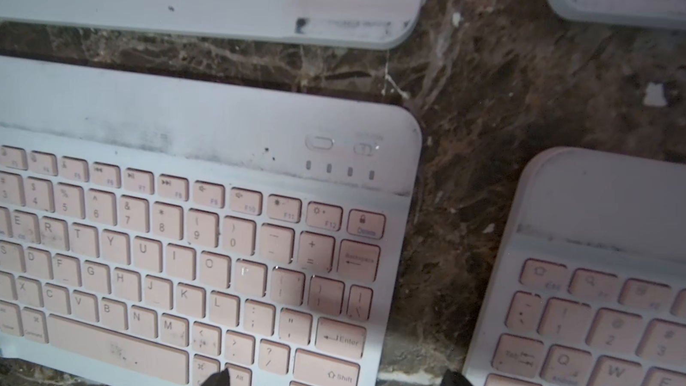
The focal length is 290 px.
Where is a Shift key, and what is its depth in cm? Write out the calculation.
Location: (326, 372)
Opposite edges: (294, 363), (357, 380)
Apparent span = √((357 - 294)² + (380 - 363)²) = 65 px
Physical span ≈ 2.9 cm
Depth = focal length × physical span / apparent span = 290 × 2.9 / 65 = 12.9 cm
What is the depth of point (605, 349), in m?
0.11
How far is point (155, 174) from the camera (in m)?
0.13
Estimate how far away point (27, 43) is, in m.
0.12
